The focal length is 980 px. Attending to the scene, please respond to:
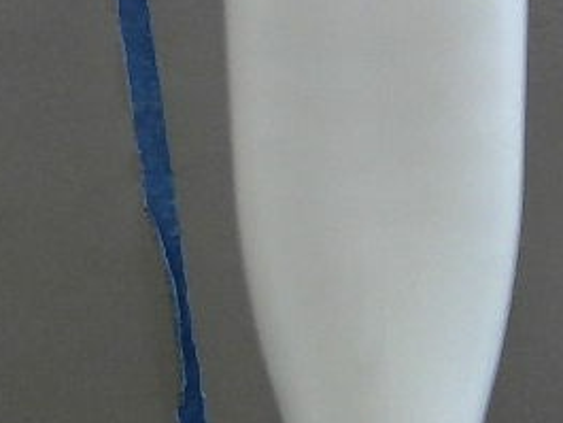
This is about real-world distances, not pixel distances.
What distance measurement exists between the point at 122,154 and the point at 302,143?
19.6cm

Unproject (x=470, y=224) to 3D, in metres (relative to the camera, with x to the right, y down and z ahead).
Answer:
(0.022, 0.001, 0.112)

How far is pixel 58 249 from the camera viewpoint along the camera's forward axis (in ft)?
1.010

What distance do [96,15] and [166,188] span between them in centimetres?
5.6

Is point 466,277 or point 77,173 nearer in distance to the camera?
point 466,277

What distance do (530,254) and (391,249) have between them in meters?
0.191

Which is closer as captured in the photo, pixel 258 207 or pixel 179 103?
pixel 258 207

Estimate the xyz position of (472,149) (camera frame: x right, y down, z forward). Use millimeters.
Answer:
(22, -7, 111)

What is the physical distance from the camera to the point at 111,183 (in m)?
0.302

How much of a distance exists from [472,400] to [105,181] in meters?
0.203

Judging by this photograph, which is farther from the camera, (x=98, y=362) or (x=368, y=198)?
(x=98, y=362)

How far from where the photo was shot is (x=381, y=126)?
10.9 cm

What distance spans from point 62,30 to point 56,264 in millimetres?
72

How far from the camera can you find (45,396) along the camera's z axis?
1.040ft

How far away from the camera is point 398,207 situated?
0.110 m

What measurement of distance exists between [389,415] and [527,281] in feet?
0.620

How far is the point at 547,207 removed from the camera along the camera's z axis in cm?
28.8

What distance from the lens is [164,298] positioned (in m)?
0.307

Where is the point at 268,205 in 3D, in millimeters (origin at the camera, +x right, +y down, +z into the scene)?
(-1, -1, 114)

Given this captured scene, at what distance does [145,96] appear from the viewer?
0.296 m

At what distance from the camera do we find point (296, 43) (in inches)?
4.33
